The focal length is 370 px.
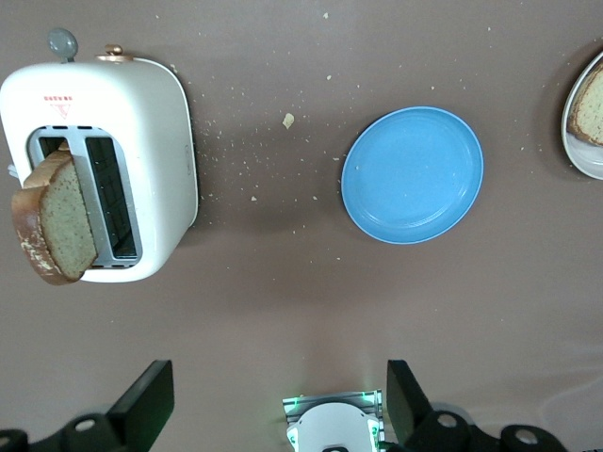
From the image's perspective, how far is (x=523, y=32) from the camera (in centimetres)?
44.9

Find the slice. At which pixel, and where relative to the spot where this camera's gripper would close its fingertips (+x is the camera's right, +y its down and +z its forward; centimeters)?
[57,221], offset (-20.3, -6.9, 14.8)

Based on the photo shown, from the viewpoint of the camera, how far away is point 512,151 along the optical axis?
0.513 m

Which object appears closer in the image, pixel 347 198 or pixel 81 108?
pixel 81 108

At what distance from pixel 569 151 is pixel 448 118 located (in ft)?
0.593

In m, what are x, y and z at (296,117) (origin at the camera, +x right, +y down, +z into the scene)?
(-0.011, -0.150, 0.483)

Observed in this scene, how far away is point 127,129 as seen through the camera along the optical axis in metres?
0.330

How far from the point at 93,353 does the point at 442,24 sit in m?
0.751

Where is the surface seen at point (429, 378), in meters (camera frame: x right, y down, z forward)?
(0.240, 0.286, 0.700)

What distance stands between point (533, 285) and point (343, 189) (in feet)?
1.255

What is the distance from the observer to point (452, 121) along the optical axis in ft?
1.565

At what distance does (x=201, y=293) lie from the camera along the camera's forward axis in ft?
1.967

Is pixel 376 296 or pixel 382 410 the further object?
pixel 382 410

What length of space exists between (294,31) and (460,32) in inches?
8.05

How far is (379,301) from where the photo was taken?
0.618 meters

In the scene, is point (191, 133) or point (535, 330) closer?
point (191, 133)

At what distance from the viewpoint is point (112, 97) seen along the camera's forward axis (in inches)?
12.57

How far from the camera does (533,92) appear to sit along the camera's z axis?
0.480 metres
